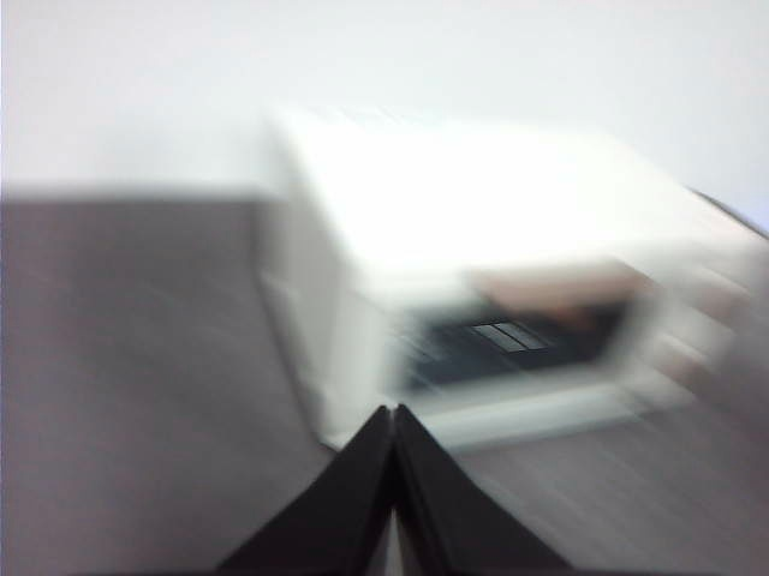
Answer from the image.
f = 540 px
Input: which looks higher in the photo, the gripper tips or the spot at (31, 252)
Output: the spot at (31, 252)
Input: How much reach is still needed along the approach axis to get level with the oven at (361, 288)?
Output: 203 millimetres
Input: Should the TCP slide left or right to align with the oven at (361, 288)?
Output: left
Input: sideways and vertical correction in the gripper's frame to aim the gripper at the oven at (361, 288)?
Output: left: 21 millimetres; down: 44 millimetres
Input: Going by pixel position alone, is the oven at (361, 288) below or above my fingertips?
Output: above
